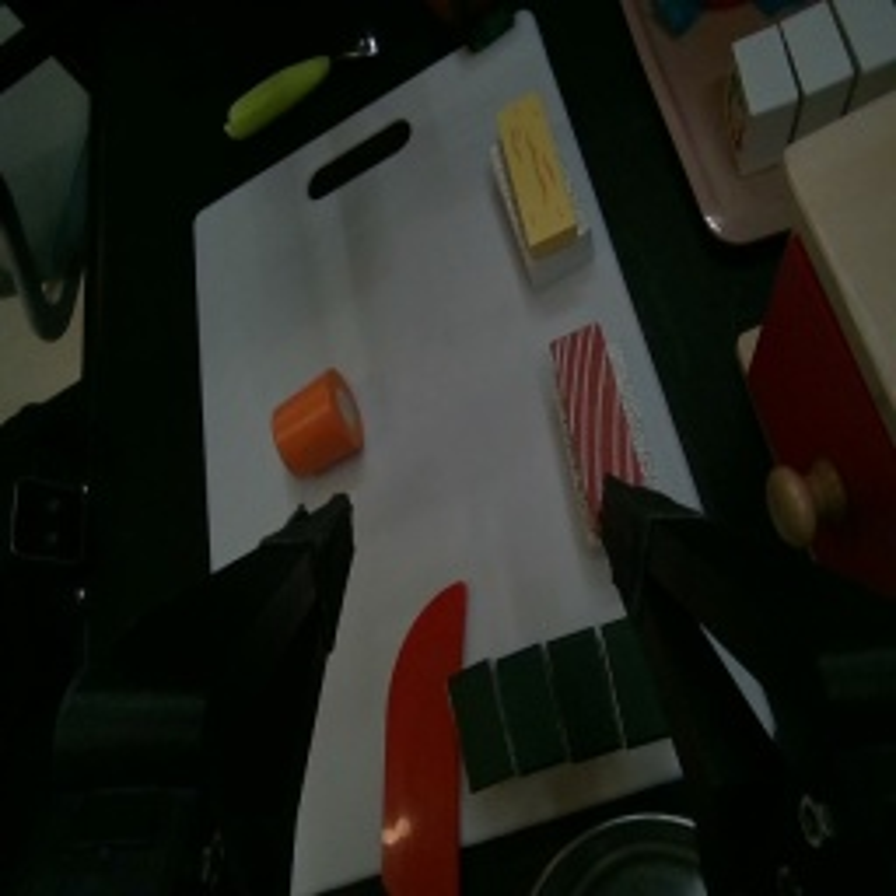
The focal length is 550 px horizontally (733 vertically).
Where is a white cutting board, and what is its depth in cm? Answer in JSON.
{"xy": [407, 281], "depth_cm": 33.1}
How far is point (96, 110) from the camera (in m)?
0.50
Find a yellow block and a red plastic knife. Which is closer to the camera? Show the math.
Yellow block: at (530, 155), depth: about 29.1 cm
Red plastic knife: at (421, 799), depth: about 25.3 cm
Compare the depths: 25.3 < 29.1
Closer to the camera: red plastic knife
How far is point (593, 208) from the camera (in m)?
0.30
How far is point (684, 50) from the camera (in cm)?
30.7
